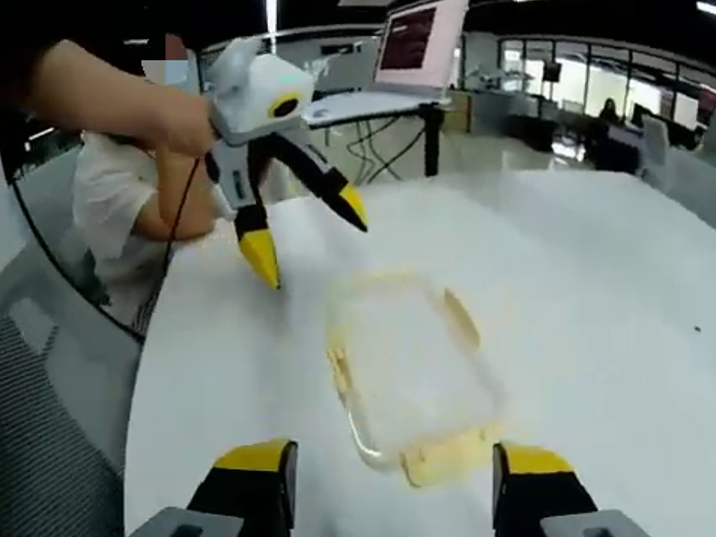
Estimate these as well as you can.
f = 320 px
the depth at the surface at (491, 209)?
46.0cm.
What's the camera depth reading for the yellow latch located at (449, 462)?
16.3cm.
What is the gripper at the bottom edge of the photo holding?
Nothing
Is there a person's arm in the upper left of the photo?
Yes
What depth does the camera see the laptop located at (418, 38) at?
53.8cm.
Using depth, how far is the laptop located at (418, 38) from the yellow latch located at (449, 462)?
71.9cm.
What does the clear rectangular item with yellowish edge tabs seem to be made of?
Clear plastic
